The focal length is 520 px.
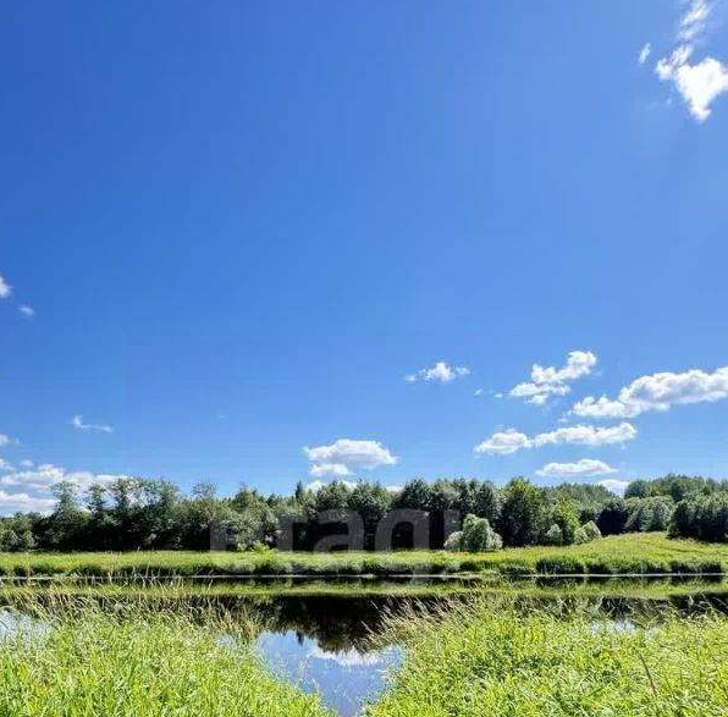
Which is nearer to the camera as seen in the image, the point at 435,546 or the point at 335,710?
the point at 335,710

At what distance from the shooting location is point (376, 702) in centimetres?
715

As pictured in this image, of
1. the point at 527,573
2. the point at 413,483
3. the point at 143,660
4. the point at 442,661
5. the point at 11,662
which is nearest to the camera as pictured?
the point at 11,662

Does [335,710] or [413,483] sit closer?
[335,710]

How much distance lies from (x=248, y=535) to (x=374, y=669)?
138ft

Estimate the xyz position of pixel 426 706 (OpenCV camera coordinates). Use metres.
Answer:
(0.63, 3.51, 5.07)

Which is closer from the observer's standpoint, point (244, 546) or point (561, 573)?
point (561, 573)

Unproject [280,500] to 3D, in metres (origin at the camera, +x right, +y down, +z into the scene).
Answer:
(-10.82, 18.67, 65.89)

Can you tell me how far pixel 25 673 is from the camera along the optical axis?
3957mm

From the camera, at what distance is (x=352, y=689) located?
9.85m

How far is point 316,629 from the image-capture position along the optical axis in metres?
15.4

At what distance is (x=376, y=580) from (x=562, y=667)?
26.1 meters

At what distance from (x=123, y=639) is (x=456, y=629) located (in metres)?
4.90

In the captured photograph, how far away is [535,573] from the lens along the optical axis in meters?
30.2

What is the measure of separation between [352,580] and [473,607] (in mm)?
21167

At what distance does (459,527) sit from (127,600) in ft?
153

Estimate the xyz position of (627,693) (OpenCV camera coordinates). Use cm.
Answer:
(206, 266, 407)

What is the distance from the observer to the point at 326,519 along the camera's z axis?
54415 mm

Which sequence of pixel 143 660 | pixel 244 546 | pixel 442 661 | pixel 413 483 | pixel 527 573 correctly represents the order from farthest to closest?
pixel 413 483
pixel 244 546
pixel 527 573
pixel 442 661
pixel 143 660

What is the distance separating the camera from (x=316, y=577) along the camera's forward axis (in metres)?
29.5

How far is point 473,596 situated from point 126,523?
51630 mm

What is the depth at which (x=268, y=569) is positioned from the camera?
30.6 meters

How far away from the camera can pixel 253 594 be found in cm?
2276
